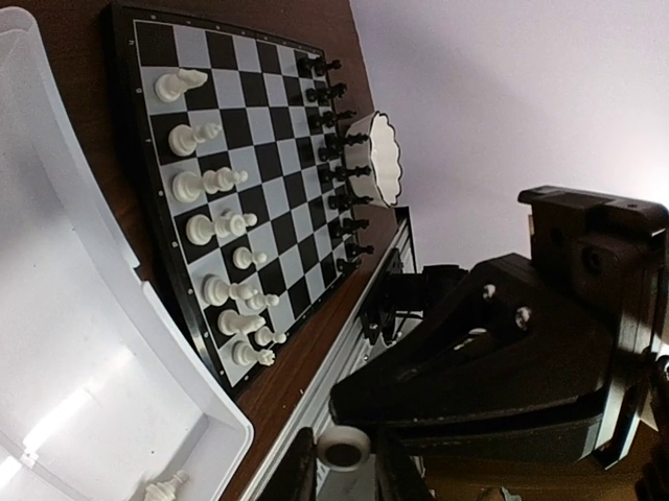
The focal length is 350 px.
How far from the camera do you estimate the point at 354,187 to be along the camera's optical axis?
1.528 feet

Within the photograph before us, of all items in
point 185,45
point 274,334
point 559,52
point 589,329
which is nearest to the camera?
point 589,329

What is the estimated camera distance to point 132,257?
5.62 inches

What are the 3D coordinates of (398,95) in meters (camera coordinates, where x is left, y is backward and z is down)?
(-0.100, -0.595, -0.305)

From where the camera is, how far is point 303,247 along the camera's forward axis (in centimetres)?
33.0

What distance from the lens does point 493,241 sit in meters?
0.681

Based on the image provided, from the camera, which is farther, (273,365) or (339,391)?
(273,365)

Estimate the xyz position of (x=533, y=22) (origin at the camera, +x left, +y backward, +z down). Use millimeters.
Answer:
(-324, -448, -409)

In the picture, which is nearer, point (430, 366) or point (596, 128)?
point (430, 366)

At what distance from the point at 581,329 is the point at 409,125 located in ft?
2.000

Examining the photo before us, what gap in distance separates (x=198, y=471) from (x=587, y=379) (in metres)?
0.228

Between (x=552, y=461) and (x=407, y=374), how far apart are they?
58 mm

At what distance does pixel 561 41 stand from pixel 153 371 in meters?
0.712

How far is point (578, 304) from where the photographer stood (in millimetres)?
82

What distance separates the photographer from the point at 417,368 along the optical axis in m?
0.111

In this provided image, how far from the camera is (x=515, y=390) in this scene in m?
0.080

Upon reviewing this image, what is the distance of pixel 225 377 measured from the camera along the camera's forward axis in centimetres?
22.9
